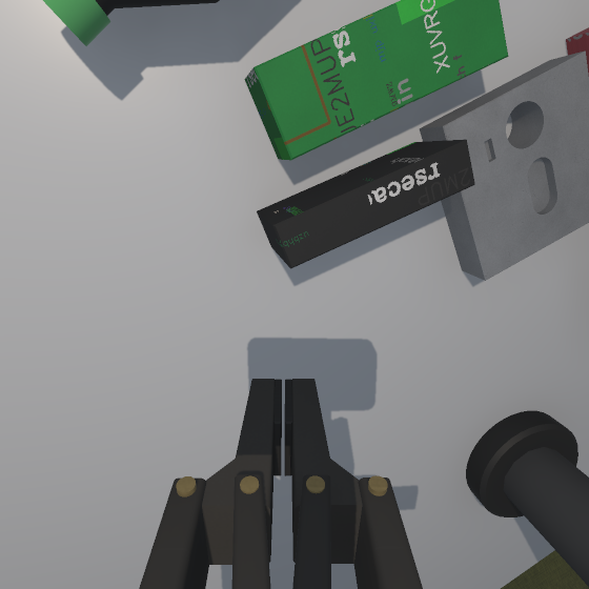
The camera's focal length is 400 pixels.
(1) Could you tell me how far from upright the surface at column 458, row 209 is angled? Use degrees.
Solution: Approximately 0 degrees.
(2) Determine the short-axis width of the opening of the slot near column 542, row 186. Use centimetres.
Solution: Approximately 1.7 centimeters.
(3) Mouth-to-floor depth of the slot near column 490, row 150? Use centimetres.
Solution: Approximately 0.3 centimeters.
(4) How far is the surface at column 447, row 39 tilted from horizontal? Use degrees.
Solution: Approximately 0 degrees.
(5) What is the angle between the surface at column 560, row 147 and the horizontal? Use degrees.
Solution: Approximately 0 degrees.
